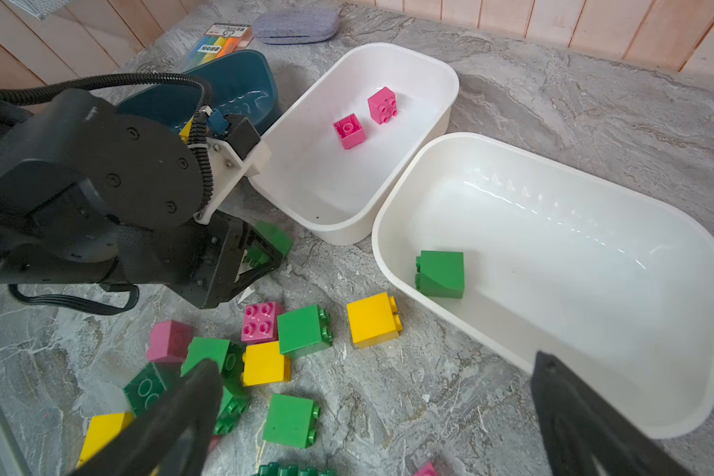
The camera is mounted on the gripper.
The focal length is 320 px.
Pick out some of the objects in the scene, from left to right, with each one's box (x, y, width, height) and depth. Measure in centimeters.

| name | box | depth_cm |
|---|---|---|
| yellow toy block | [77, 412, 57, 54] | 27.0 |
| blue plastic bin | [117, 50, 164, 84] | 49.0 |
| pink toy block | [146, 320, 47, 44] | 30.3 |
| pink toy block | [241, 302, 43, 42] | 30.7 |
| yellow toy block | [242, 341, 49, 45] | 29.0 |
| white plastic bin | [250, 43, 209, 202] | 38.3 |
| gray cloth | [252, 8, 87, 36] | 53.7 |
| pink toy block | [334, 114, 32, 36] | 40.0 |
| yellow toy block | [347, 292, 56, 57] | 27.6 |
| pink toy block | [368, 87, 29, 37] | 41.0 |

